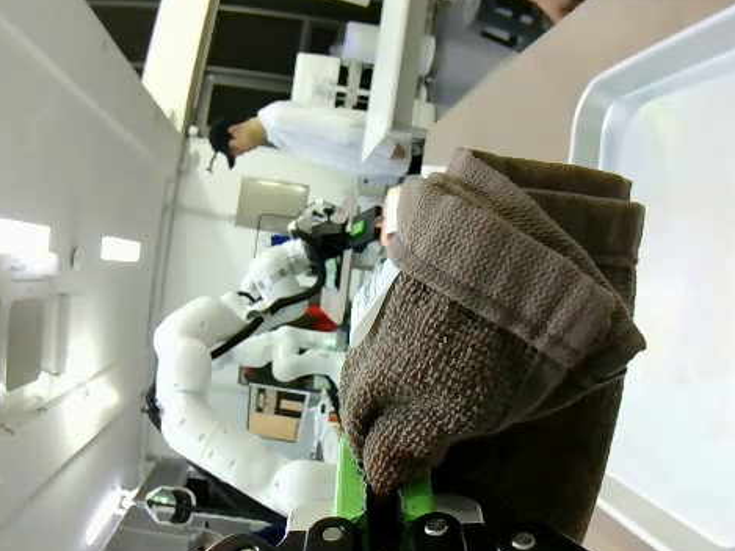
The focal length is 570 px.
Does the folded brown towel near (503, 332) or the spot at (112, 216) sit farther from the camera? the spot at (112, 216)
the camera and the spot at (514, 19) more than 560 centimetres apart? no
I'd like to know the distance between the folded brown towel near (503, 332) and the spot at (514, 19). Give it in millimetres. approx. 3163 millimetres
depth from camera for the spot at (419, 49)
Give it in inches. approx. 79.1 inches
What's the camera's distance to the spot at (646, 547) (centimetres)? approx. 35.2 centimetres
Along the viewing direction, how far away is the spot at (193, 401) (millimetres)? approx. 1069 millimetres
